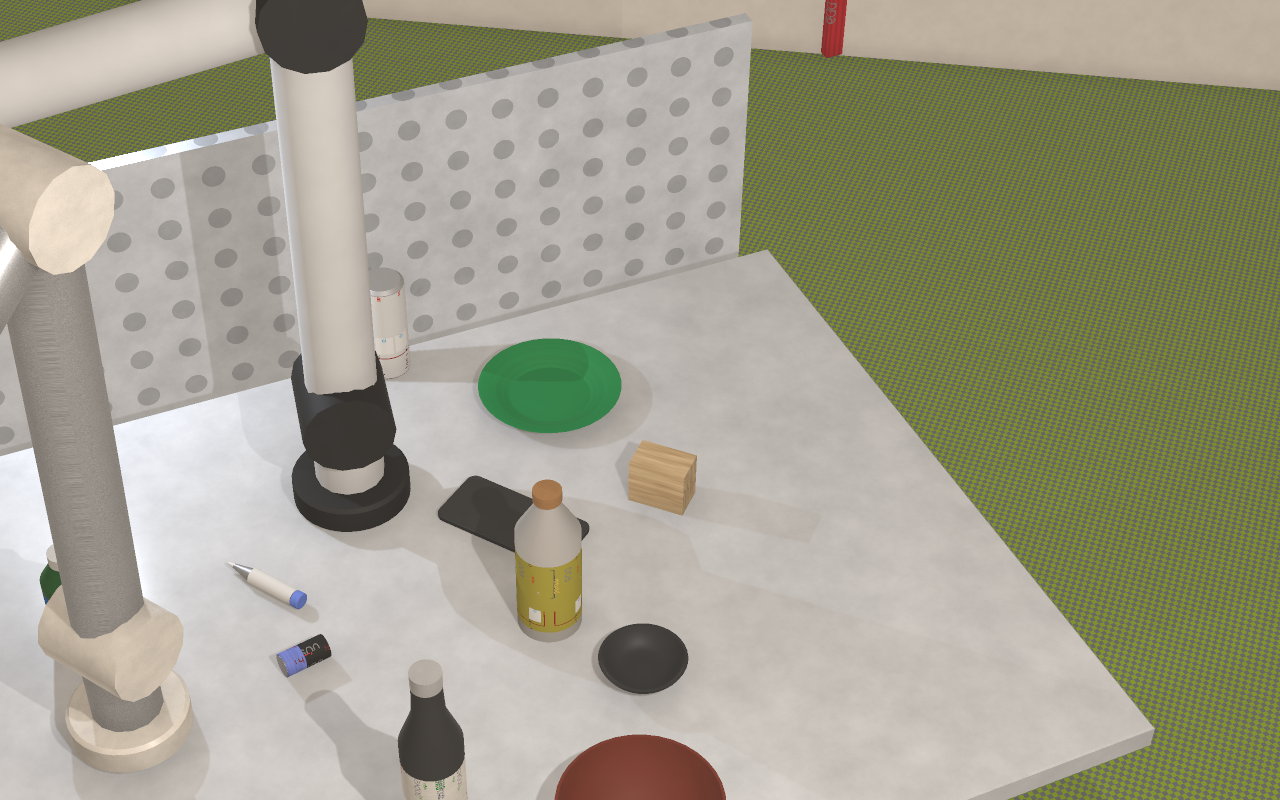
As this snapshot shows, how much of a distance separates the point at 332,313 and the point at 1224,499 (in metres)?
2.058

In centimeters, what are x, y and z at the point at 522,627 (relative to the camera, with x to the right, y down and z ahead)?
(-12.3, 23.8, 214.0)

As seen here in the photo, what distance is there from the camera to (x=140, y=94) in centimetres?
451.3

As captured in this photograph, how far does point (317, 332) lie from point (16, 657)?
0.458 m

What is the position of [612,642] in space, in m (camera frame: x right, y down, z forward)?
(-0.028, 0.251, 2.113)

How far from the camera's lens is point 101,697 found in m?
1.962

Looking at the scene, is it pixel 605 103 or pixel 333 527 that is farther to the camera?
pixel 605 103

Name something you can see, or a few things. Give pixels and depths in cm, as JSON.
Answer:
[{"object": "plate", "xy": [549, 385], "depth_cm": 243.1}, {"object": "marker", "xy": [272, 585], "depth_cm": 216.5}]

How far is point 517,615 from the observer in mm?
2150

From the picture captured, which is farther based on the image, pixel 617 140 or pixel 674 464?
pixel 617 140

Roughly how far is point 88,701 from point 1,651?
0.180 meters

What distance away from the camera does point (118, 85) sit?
6.074 feet

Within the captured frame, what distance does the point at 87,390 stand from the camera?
5.665 ft

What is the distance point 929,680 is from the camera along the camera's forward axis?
6.902ft

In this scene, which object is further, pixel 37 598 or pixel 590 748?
pixel 37 598

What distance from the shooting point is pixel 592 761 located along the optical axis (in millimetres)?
1958

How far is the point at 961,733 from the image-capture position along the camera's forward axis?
2.052 metres

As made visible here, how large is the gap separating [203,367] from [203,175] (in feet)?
0.915
